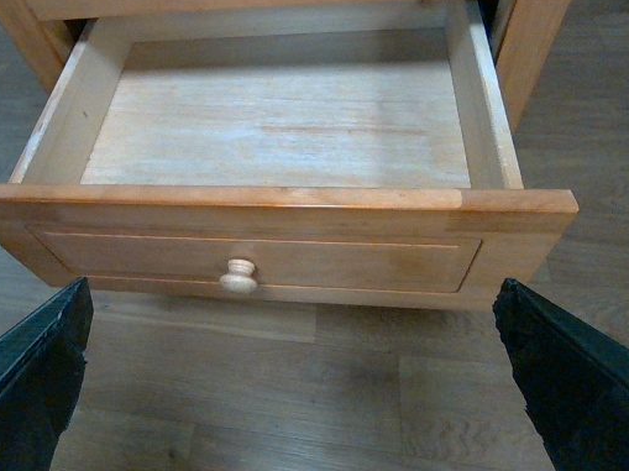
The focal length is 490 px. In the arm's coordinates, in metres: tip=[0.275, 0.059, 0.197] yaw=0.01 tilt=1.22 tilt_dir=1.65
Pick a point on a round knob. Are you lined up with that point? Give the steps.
Round knob: at (240, 275)
Where the gripper would land if lowered straight down: below the image
Gap right in the image ≈ -0.048 m
Gap up in the image ≈ 0.117 m
Image right, in the arm's axes = (cos(yaw), sin(yaw)) = (cos(0.01), sin(0.01)) = (1.000, 0.010)
Image up, in the arm's axes = (-sin(yaw), cos(yaw)) = (-0.010, 1.000)
Move = gap right · image right + gap up · image up = -0.048 · (1.000, 0.010) + 0.117 · (-0.010, 1.000) = (-0.049, 0.117) m
Goal = tip + move = (0.275, 0.059) + (-0.049, 0.117) = (0.226, 0.176) m
Distance to move = √((-0.049)² + 0.117²) = 0.127 m
Lined up (within 0.02 m)? 0.127 ≥ 0.02, so no
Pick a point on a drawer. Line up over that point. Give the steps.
Drawer: at (267, 202)
Where the gripper would land if lowered straight down: below the image
Gap right in the image ≈ -0.019 m
Gap up in the image ≈ 0.124 m
Image right, in the arm's axes = (cos(yaw), sin(yaw)) = (cos(0.01), sin(0.01)) = (1.000, 0.010)
Image up, in the arm's axes = (-sin(yaw), cos(yaw)) = (-0.010, 1.000)
Move = gap right · image right + gap up · image up = -0.019 · (1.000, 0.010) + 0.124 · (-0.010, 1.000) = (-0.020, 0.124) m
Goal = tip + move = (0.275, 0.059) + (-0.020, 0.124) = (0.255, 0.183) m
Distance to move = √((-0.020)² + 0.124²) = 0.126 m
Lined up already (within 0.02 m)? 0.126 ≥ 0.02, so no
